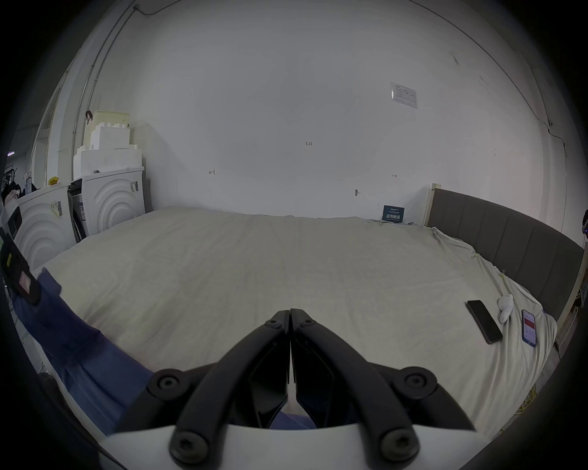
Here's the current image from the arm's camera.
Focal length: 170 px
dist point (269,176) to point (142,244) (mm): 817
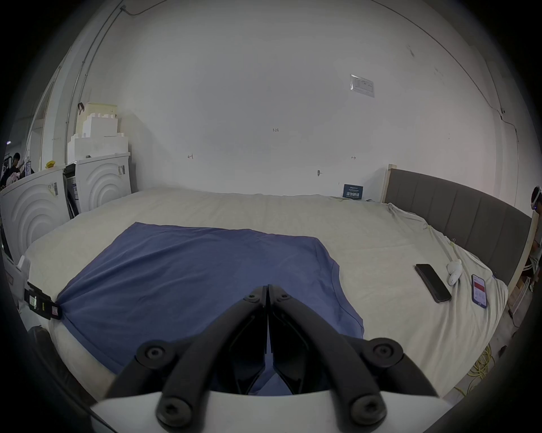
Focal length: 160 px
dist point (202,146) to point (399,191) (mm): 1475
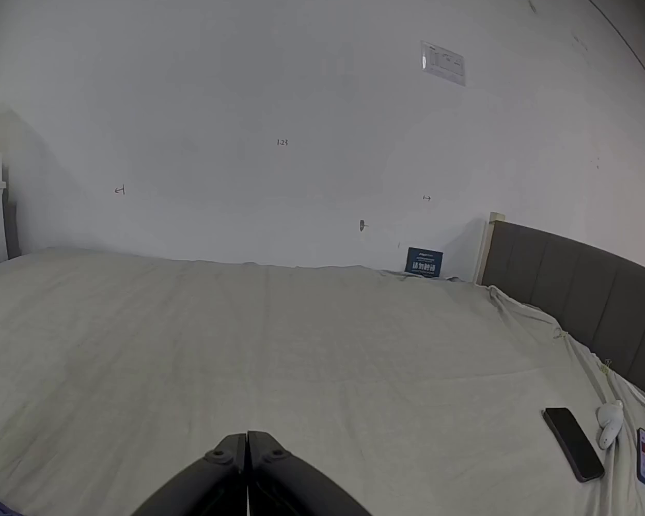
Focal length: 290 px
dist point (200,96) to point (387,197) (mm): 822
